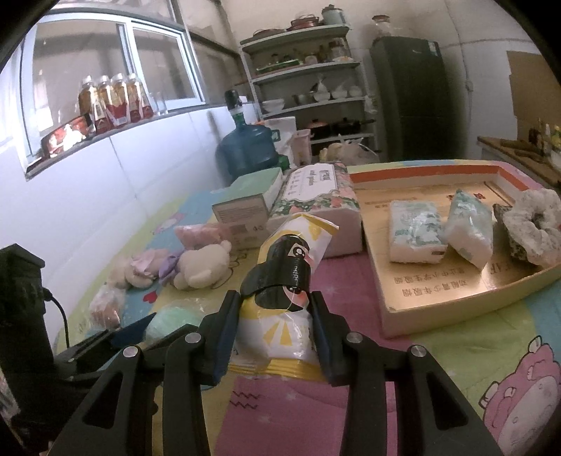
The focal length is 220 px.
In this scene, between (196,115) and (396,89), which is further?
(396,89)

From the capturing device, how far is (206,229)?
23.7cm

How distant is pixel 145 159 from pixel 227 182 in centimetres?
54.3

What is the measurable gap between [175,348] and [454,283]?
19.9 centimetres

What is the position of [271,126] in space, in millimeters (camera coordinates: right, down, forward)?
(-25, -694, 1198)

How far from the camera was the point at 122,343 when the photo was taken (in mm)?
139

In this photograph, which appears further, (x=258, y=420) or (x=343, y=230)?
(x=343, y=230)

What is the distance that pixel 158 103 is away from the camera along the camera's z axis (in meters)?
0.564

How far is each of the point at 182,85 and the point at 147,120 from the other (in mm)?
572

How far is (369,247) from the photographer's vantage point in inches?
6.32

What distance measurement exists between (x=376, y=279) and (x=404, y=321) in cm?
4.1

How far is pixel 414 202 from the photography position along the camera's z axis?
0.646 feet

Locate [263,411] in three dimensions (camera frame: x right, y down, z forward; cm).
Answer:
(-0.8, 11.1, 10.7)

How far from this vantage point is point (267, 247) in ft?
0.446

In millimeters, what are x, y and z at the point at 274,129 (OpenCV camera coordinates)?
(-8, -679, 1214)

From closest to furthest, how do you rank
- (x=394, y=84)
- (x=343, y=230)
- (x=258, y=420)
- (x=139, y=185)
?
(x=258, y=420)
(x=343, y=230)
(x=139, y=185)
(x=394, y=84)

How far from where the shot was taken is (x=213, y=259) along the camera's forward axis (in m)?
0.201

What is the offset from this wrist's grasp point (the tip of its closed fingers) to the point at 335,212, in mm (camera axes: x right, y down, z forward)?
(49, -59, 47)

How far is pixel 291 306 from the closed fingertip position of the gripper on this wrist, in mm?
34

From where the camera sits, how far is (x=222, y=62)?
1.462 metres

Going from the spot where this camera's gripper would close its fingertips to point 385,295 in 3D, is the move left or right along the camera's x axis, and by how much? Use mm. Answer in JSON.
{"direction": "right", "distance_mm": 66}

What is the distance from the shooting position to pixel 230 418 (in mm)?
106

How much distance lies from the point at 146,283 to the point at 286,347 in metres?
0.237

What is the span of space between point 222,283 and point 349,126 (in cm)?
195.3

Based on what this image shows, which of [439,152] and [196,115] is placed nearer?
[196,115]

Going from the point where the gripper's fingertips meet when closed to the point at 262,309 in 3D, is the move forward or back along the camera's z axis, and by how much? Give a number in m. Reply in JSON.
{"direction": "back", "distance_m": 0.031}

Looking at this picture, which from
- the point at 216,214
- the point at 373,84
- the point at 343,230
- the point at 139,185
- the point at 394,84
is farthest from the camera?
the point at 373,84
